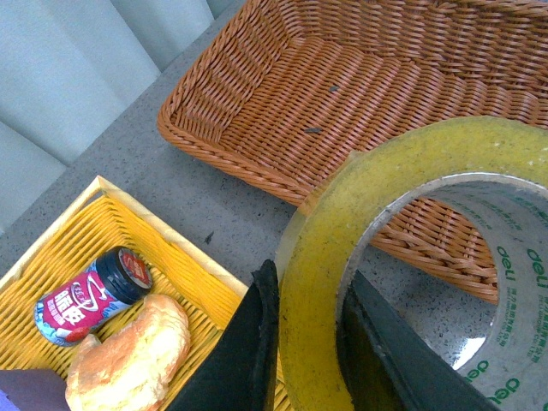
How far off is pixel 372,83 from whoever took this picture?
About 339 millimeters from the camera.
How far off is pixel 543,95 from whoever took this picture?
About 291 millimeters from the camera.
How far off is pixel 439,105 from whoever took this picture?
About 311 millimeters from the camera.
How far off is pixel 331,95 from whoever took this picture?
About 343 millimeters from the camera.
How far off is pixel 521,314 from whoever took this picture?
About 119 millimeters from the camera.
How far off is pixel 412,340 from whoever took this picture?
About 68 millimeters from the camera.
